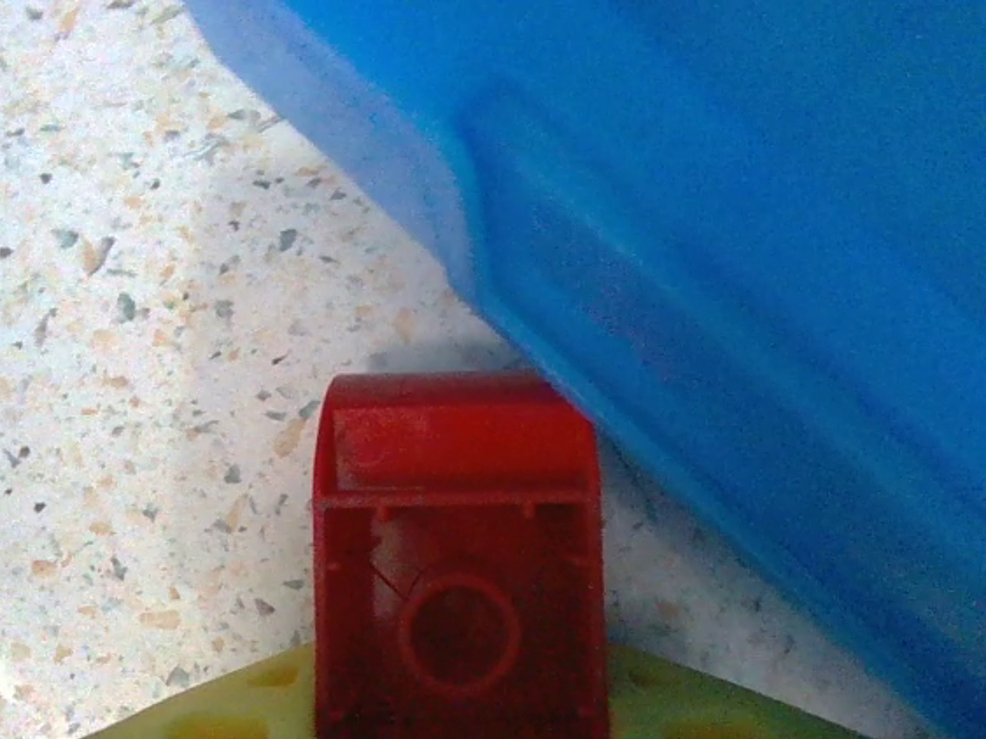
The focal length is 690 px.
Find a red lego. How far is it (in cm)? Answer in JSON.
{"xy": [463, 718], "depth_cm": 7.9}
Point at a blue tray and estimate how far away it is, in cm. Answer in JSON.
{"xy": [731, 214], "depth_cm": 4.4}
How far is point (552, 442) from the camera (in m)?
0.08
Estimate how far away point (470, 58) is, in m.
0.04
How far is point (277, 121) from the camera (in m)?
0.10
